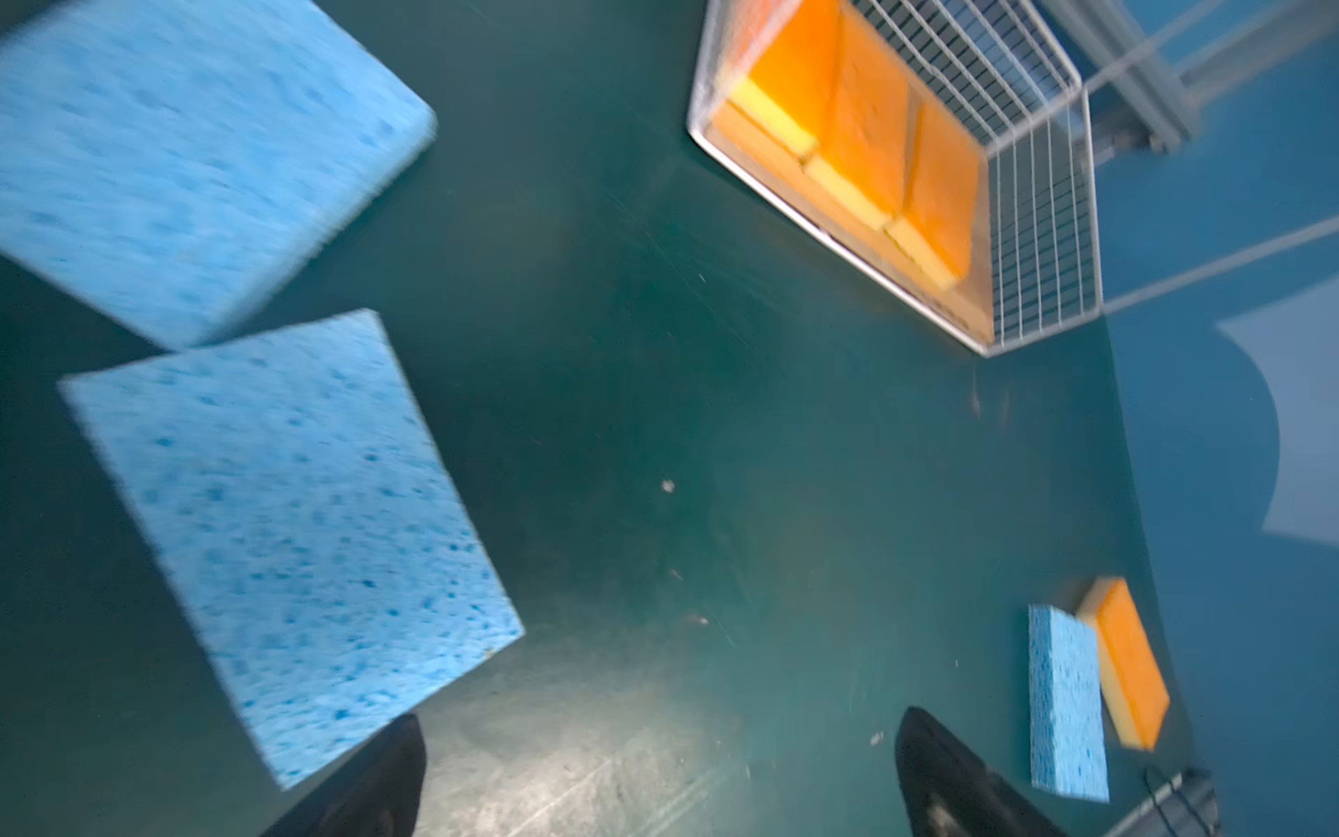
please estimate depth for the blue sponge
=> About 140 millimeters
